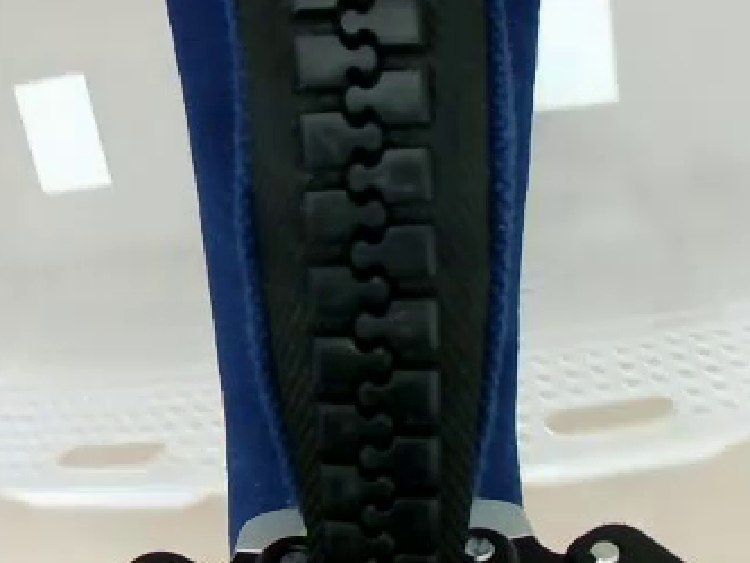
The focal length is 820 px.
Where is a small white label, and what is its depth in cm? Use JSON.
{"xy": [59, 118], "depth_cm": 34.2}
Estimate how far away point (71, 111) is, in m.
0.341
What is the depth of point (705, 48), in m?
0.301
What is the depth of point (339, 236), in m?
0.076
